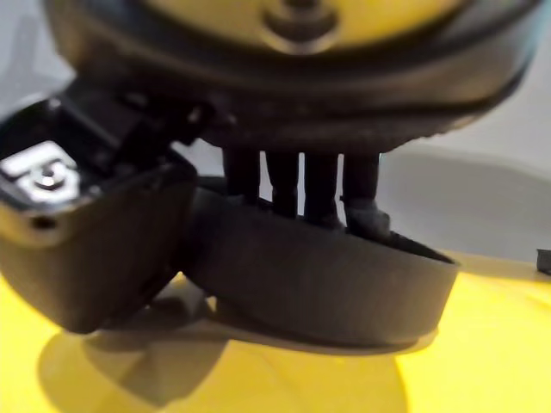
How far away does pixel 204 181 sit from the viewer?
120 mm

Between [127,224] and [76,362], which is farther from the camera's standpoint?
[76,362]

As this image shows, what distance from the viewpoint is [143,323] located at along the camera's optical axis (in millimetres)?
107

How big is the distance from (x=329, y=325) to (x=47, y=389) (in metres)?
0.089

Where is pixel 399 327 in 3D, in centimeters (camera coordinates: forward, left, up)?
(10.0, -4.5, -4.4)

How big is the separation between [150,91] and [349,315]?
0.089 m

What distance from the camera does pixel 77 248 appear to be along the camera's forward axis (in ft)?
0.183

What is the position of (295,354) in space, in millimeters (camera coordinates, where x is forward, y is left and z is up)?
(106, -6, -58)

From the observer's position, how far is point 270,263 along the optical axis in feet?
0.291

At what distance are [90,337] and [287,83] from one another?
110mm

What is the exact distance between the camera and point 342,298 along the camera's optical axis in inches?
3.59

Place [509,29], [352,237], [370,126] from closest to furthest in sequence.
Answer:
[509,29] → [370,126] → [352,237]

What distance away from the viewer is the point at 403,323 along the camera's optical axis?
0.100m

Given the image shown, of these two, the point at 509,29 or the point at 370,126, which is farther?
the point at 370,126

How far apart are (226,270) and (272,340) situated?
0.147 feet

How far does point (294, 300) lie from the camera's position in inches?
3.52

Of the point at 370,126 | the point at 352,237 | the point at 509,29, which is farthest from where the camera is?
the point at 352,237

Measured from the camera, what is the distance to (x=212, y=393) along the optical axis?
0.086 m

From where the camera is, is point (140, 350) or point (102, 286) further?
point (140, 350)

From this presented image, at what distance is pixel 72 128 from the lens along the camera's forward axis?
0.184 feet

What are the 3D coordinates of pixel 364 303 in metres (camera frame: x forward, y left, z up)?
(0.093, -0.030, -0.033)

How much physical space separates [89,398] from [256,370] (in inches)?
2.08

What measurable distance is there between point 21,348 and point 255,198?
0.100m
